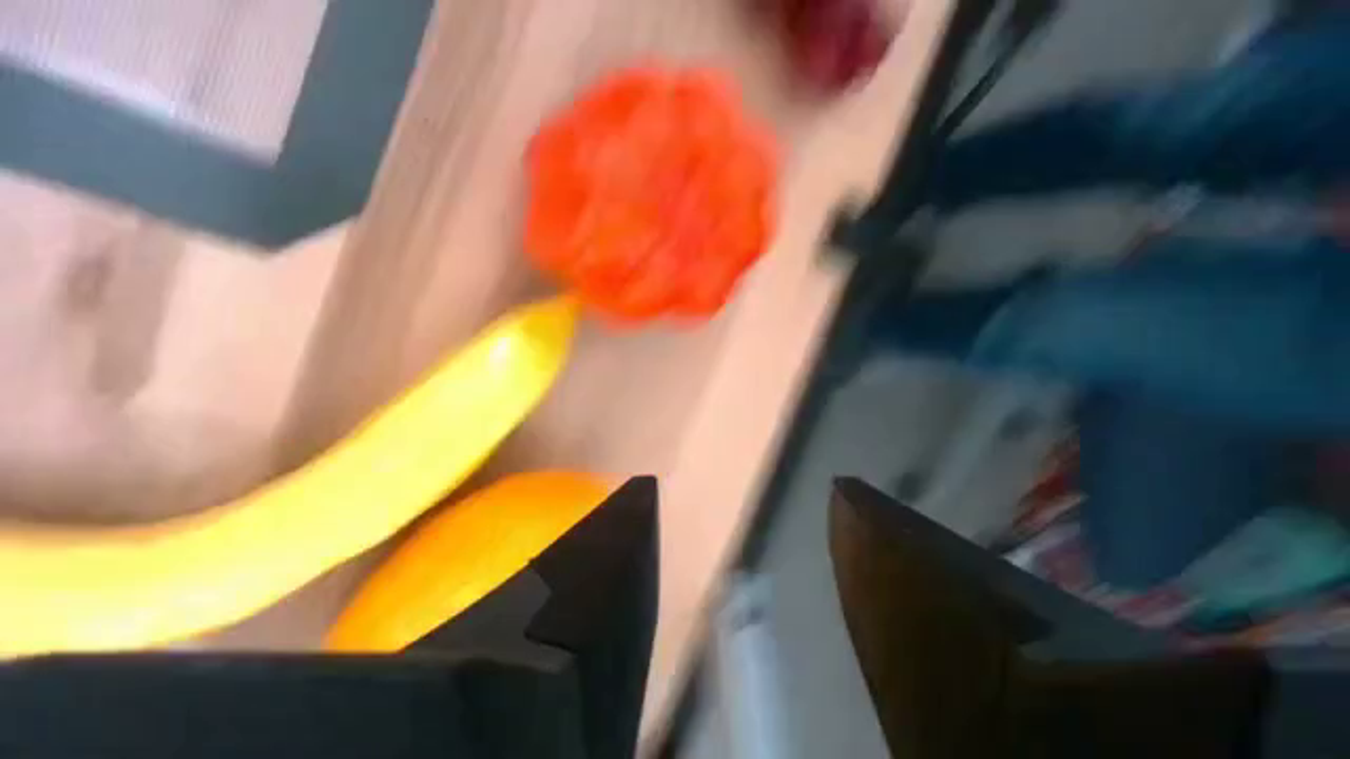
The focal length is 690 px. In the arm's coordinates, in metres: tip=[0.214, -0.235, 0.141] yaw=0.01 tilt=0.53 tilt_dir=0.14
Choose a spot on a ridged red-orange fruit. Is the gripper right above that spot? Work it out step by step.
Ridged red-orange fruit: at (648, 195)
Spot straight below the gripper: (521, 356)
Gap right in the image ≈ 0.030 m
Gap up in the image ≈ 0.047 m
Image right, in the arm's axes = (cos(yaw), sin(yaw)) = (cos(0.01), sin(0.01)) = (1.000, 0.010)
Image up, in the arm's axes = (-sin(yaw), cos(yaw)) = (-0.010, 1.000)
Move = gap right × image right + gap up × image up = 0.030 × (1.000, 0.010) + 0.047 × (-0.010, 1.000) = (0.030, 0.047) m
New position = tip + move = (0.214, -0.235) + (0.030, 0.047) = (0.244, -0.188) m
Length of the move = √(0.030² + 0.047²) = 0.056 m
Lined up (within 0.02 m)? 0.056 ≥ 0.02, so no
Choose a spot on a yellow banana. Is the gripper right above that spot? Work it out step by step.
Yellow banana: at (275, 526)
Spot straight below the gripper: (521, 356)
Gap right in the image ≈ -0.070 m
Gap up in the image ≈ -0.036 m
Image right, in the arm's axes = (cos(yaw), sin(yaw)) = (cos(0.01), sin(0.01)) = (1.000, 0.010)
Image up, in the arm's axes = (-sin(yaw), cos(yaw)) = (-0.010, 1.000)
Move = gap right × image right + gap up × image up = -0.070 × (1.000, 0.010) + (-0.036) × (-0.010, 1.000) = (-0.070, -0.037) m
New position = tip + move = (0.214, -0.235) + (-0.070, -0.037) = (0.144, -0.272) m
Length of the move = √((-0.070)² + (-0.037)²) = 0.079 m
Lined up (within 0.02 m)? 0.079 ≥ 0.02, so no
